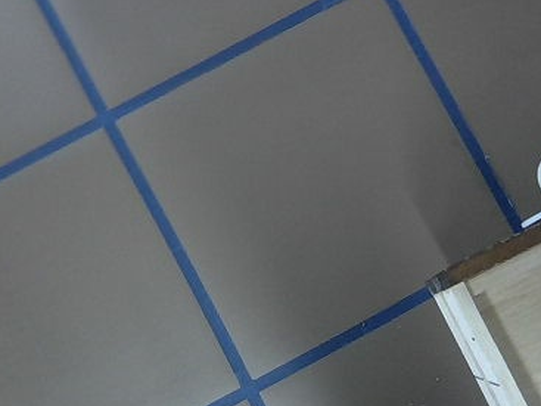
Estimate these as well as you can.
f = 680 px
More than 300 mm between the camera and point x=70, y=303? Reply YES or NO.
YES
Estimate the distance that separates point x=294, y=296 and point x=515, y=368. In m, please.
0.182 m
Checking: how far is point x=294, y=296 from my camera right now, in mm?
524 mm
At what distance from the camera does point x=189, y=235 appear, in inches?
21.0 in
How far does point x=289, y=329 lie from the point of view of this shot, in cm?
52.2 cm
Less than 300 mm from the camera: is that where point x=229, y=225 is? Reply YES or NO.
NO
